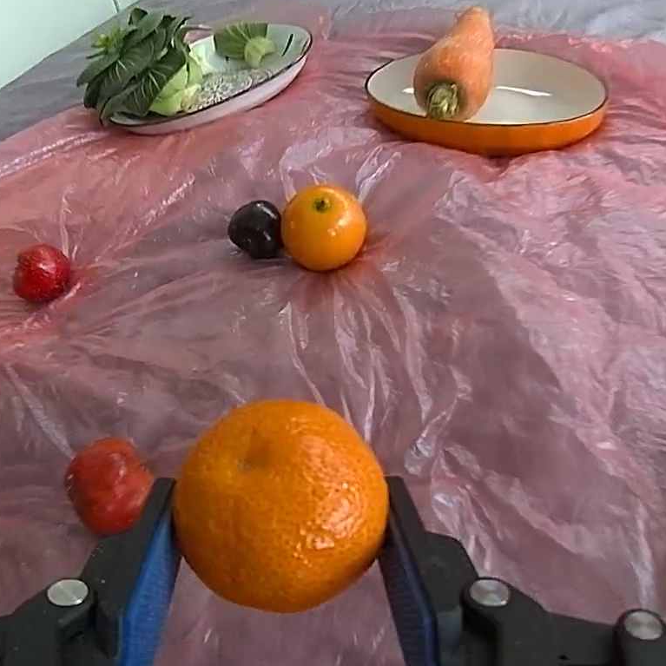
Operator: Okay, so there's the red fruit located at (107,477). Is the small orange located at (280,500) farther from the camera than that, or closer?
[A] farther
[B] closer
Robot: B
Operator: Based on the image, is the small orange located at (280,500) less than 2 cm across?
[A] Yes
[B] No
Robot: B
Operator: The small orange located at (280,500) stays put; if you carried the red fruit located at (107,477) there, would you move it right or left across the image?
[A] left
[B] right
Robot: B
